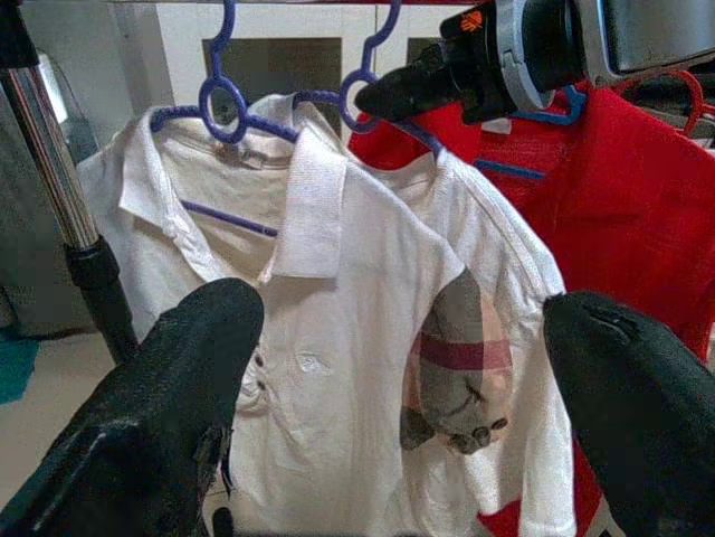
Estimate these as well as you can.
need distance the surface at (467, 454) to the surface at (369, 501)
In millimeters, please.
About 164 mm apart.
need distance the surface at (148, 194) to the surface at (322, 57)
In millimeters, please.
About 569 mm apart.
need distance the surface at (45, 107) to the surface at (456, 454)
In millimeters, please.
About 374 mm apart.
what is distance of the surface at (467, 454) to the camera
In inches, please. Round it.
13 in.
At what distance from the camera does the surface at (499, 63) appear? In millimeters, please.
Close to 232 mm.
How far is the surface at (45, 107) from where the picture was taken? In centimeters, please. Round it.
It's roughly 27 cm from the lens.
